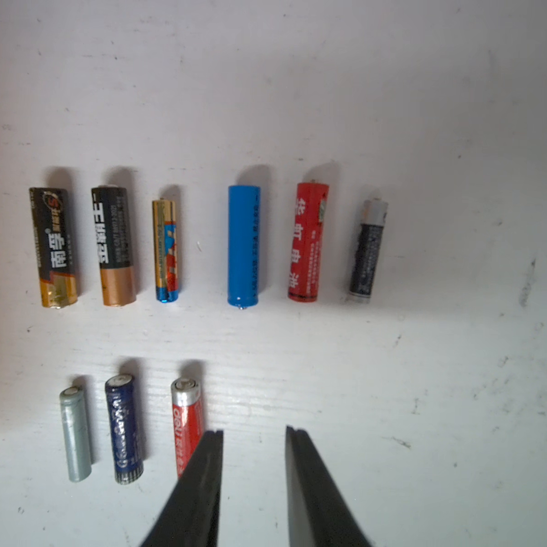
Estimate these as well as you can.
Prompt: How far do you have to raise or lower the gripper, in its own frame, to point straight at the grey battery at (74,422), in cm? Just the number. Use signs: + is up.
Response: -3.8

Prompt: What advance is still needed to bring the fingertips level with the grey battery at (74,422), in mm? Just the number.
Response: 38

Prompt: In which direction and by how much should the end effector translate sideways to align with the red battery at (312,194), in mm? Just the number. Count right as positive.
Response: +25

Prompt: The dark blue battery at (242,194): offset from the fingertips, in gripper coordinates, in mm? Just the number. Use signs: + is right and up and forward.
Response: -4, +58, +62

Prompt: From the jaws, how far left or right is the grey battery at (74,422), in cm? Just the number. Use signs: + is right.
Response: -8.4

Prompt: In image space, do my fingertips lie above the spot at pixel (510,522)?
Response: yes

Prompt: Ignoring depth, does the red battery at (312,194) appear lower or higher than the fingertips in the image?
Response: higher

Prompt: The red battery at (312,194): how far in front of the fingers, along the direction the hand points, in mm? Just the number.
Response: 61

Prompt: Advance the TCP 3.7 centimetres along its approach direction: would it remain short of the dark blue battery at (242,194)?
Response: yes

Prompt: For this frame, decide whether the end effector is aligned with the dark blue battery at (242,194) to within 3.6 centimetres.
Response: no

